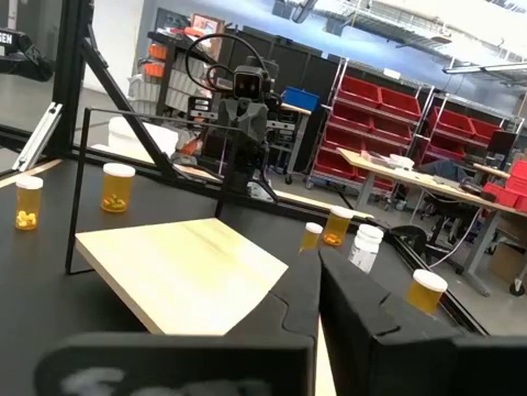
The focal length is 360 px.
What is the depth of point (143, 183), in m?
0.709
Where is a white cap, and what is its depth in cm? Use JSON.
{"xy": [425, 276], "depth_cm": 49.2}
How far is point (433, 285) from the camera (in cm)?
47.2
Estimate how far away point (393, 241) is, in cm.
78.5
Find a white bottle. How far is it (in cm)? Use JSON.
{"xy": [369, 237], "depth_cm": 55.2}
